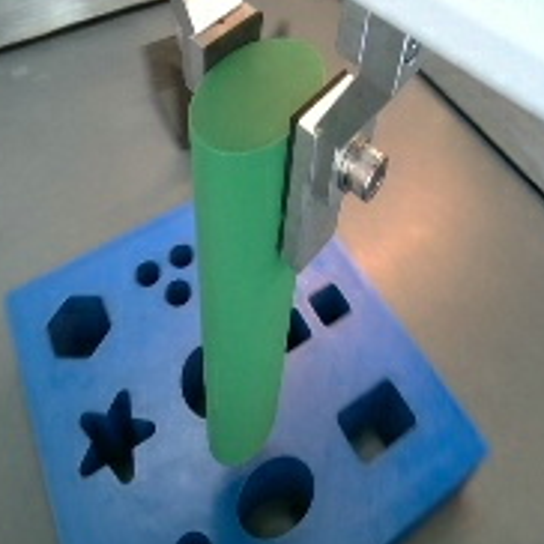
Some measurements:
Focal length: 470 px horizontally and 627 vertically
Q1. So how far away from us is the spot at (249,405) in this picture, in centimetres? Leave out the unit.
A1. 19.9

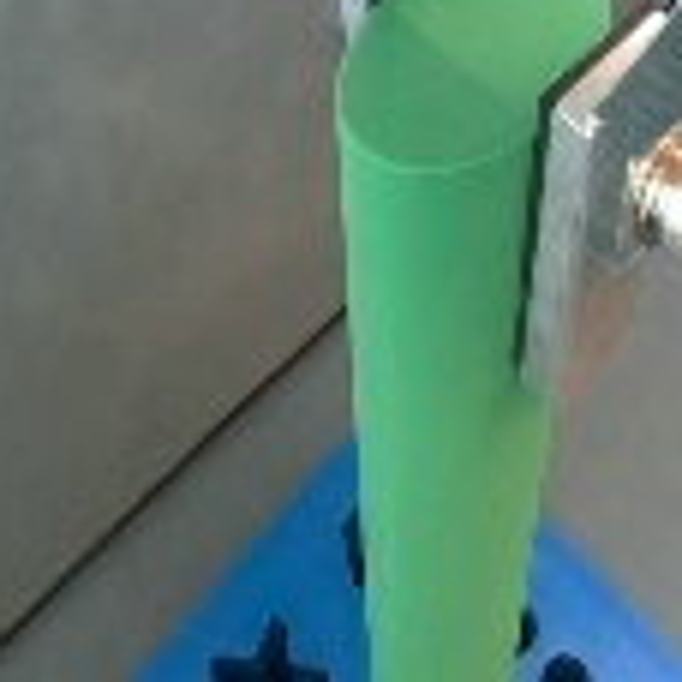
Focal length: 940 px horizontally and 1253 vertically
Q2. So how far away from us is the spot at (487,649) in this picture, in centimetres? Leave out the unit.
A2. 19.2

